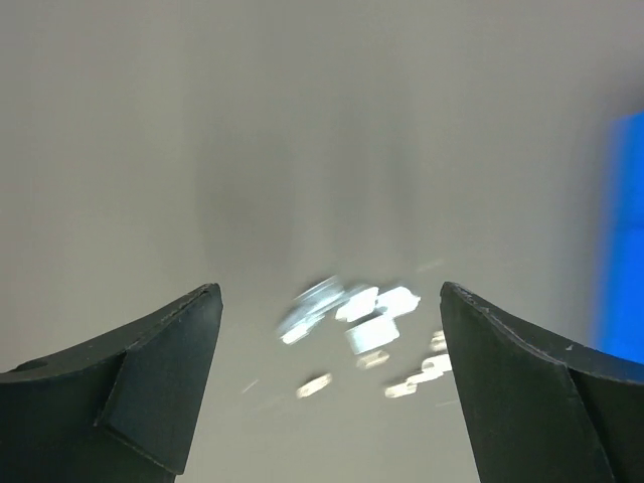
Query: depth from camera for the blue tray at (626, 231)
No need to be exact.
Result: roughly 0.29 metres
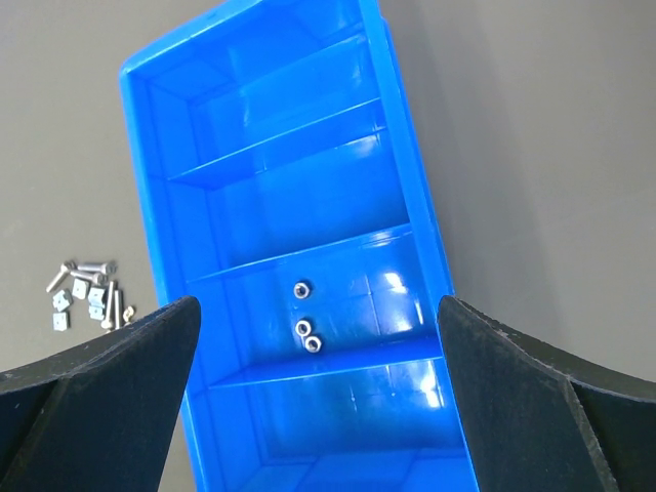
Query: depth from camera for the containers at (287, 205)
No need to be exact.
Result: roughly 0.34 metres
